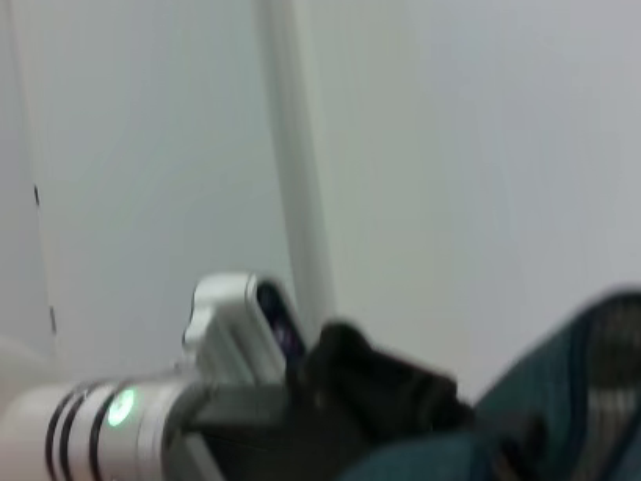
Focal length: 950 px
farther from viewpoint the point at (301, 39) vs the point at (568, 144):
the point at (301, 39)
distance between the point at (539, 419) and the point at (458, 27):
704 mm
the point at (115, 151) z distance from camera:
1453 mm
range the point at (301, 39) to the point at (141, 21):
263 mm
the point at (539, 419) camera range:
288 mm
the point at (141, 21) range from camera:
1448 mm
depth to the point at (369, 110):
1173 mm
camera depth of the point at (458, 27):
937 mm
